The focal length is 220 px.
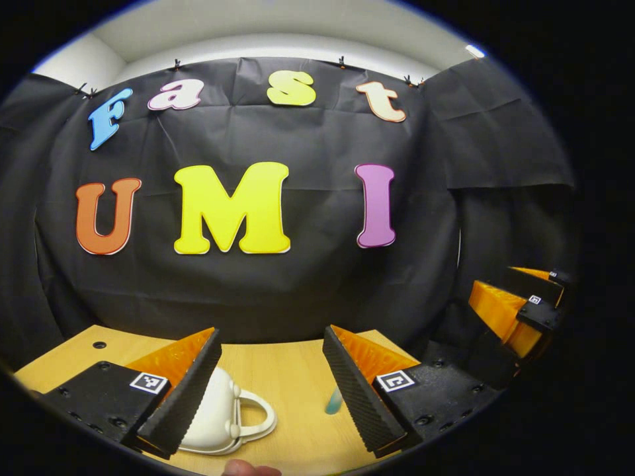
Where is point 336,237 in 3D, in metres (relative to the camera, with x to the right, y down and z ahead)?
(0.057, -0.001, 0.627)

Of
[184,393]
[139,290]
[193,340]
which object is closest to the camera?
[184,393]

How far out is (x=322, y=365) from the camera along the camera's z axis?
497 millimetres

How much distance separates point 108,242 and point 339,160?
0.836 meters

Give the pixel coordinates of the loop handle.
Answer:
(258, 423)

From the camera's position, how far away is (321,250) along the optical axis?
2.022 feet

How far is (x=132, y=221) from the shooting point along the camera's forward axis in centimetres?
46.8

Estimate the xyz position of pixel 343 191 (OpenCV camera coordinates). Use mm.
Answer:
(84, -162, 637)

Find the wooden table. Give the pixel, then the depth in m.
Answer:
(278, 377), 0.432 m

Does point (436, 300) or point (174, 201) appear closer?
point (174, 201)

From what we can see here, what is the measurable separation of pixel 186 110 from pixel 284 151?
0.417 meters

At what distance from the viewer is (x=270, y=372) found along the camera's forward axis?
44.7 cm

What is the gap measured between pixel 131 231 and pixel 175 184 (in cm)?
22.4

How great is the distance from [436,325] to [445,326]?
0.134 feet

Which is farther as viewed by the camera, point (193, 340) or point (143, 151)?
point (143, 151)

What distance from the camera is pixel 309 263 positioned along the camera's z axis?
0.609 m

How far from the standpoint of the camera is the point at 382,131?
2.305ft

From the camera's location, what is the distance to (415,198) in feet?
2.392

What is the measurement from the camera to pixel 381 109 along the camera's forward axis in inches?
28.02
